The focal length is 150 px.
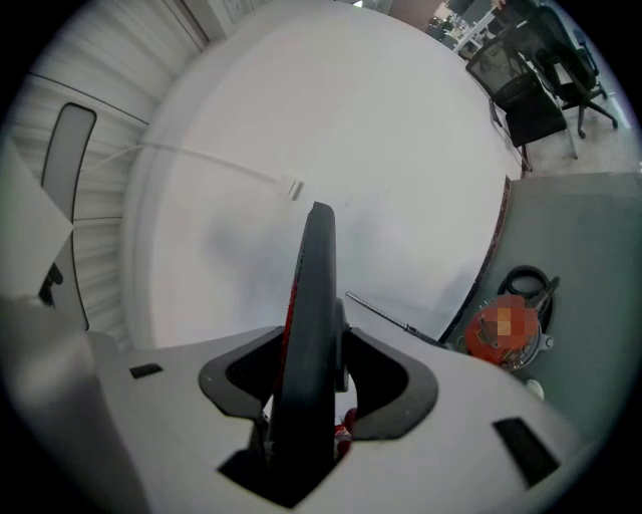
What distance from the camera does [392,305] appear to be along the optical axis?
740 millimetres

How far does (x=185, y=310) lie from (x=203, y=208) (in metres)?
0.715

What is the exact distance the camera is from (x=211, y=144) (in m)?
0.601

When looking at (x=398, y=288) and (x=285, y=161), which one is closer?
(x=285, y=161)

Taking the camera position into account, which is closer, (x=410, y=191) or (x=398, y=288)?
(x=410, y=191)

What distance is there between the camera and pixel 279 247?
0.699 meters

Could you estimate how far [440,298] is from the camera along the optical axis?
2.388 ft

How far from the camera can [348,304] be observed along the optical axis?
739mm

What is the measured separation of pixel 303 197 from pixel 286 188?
0.087 metres

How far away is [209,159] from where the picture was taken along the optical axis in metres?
0.618

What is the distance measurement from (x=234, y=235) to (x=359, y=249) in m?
0.618

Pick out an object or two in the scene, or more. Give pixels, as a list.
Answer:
- nozzle [313, 322]

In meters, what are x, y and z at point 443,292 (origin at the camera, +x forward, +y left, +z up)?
(0.721, -0.718, -0.217)

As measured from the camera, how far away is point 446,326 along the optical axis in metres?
0.766

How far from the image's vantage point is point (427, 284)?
71.4cm

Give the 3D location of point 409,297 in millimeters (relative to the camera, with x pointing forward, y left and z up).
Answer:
(730, -483, -228)

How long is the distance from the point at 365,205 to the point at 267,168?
0.487m
